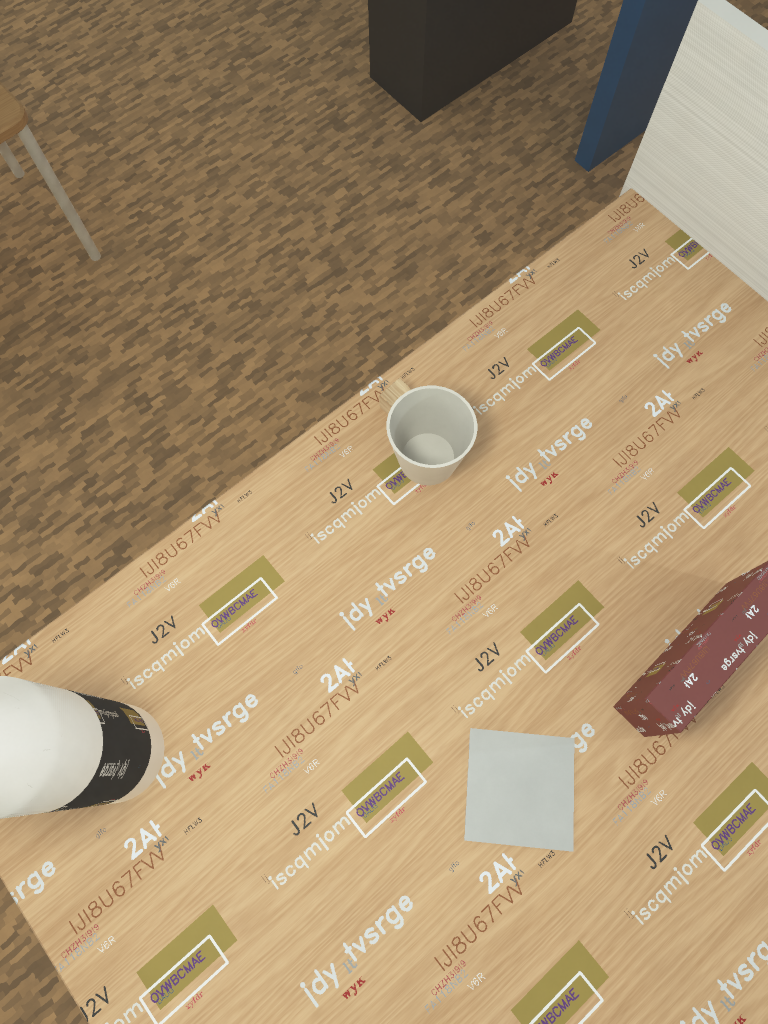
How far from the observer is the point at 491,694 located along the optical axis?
699mm

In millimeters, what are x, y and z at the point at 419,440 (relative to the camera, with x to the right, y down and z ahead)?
(38, -76, 782)

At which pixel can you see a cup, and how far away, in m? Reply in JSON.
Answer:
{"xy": [431, 432], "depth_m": 0.782}

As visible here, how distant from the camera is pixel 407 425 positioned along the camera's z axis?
0.76 meters

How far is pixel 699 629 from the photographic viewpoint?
652mm

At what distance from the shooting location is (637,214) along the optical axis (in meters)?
0.88

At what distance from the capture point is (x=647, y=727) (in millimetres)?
656

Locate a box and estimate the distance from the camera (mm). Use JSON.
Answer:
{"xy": [700, 658], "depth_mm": 617}

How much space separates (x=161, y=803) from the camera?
2.197 feet

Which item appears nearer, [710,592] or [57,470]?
[710,592]

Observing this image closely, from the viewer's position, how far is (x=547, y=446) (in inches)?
30.81

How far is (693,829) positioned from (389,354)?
1.43m

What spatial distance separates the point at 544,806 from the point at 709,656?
0.20 metres

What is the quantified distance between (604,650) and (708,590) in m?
0.12

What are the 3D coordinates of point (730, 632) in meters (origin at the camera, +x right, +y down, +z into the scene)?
(0.295, 0.102, 0.624)

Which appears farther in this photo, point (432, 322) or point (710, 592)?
point (432, 322)

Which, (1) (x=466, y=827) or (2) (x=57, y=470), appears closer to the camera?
(1) (x=466, y=827)

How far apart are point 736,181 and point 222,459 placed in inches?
50.94

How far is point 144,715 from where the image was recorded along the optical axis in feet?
2.20
